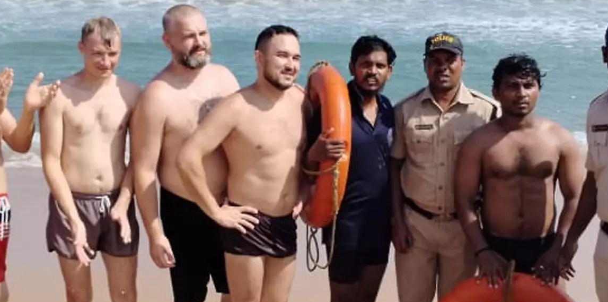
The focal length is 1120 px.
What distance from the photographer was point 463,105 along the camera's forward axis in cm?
556

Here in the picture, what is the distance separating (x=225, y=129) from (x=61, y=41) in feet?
42.2

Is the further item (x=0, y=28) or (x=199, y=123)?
(x=0, y=28)

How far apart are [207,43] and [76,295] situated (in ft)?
4.62

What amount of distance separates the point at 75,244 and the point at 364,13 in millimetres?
17587

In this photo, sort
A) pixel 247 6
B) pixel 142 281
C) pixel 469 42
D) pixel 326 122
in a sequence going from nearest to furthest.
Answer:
pixel 326 122 → pixel 142 281 → pixel 469 42 → pixel 247 6

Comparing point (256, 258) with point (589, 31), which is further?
point (589, 31)

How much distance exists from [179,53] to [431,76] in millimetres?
1250

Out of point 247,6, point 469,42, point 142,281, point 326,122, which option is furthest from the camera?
point 247,6

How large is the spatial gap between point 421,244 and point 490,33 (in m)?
14.4

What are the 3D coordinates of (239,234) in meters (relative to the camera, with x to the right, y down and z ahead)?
(-0.30, 0.40, 5.31)

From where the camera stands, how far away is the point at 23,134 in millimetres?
5537

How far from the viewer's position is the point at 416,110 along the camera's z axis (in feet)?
18.2

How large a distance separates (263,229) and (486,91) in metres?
9.33

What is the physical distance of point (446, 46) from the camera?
5510 mm

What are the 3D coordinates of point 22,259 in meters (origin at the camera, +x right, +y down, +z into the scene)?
(-1.99, 0.77, 7.88)

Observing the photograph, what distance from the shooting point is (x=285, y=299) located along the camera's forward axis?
5.51 m

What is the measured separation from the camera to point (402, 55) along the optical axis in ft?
55.0

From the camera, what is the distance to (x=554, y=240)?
531 cm

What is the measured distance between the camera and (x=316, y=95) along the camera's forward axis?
548 cm

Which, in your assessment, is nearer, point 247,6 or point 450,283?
point 450,283

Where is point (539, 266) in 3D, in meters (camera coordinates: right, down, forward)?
(1.09, 0.53, 5.26)

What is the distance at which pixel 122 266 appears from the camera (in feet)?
18.4
